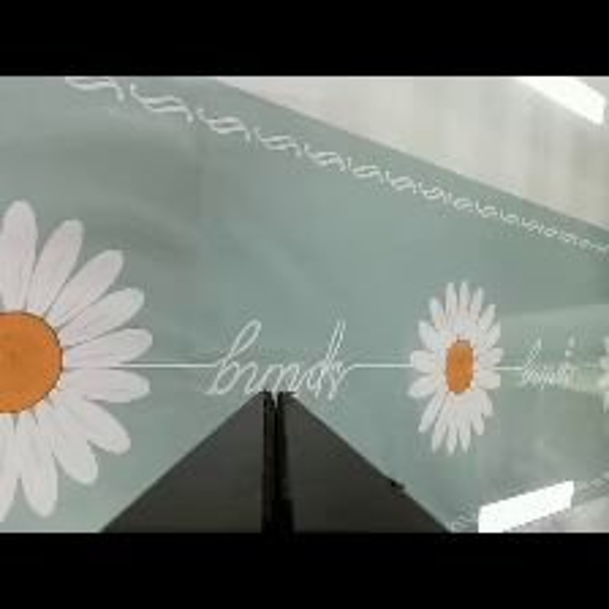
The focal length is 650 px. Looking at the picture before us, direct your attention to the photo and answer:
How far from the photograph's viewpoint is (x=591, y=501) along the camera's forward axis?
621mm

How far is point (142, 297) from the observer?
0.279 metres

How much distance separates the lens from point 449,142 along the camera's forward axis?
432 mm

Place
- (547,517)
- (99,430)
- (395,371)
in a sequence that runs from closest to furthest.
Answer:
(99,430) < (395,371) < (547,517)

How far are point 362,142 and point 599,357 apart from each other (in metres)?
0.379

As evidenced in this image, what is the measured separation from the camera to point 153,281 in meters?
0.282

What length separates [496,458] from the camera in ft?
1.609

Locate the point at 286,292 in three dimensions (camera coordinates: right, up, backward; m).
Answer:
(0.002, 0.012, -0.336)

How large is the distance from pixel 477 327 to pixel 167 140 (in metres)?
0.274

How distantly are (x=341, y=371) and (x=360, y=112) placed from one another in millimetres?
147

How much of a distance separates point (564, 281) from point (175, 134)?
1.303 feet

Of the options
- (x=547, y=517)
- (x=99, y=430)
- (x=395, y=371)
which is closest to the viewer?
(x=99, y=430)

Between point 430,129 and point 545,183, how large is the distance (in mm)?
160

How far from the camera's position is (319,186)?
35.0 centimetres

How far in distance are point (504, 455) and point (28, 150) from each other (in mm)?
404

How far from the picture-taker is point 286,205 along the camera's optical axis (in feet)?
1.098

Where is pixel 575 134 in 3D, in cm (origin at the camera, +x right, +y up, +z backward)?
(24.9, 15.5, -55.9)

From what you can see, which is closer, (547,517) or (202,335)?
(202,335)

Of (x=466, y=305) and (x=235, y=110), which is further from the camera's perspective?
(x=466, y=305)

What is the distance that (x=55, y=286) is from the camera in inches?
9.94

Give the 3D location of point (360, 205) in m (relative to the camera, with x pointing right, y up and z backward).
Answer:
(0.044, 0.063, -0.374)

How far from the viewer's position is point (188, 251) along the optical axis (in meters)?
0.295
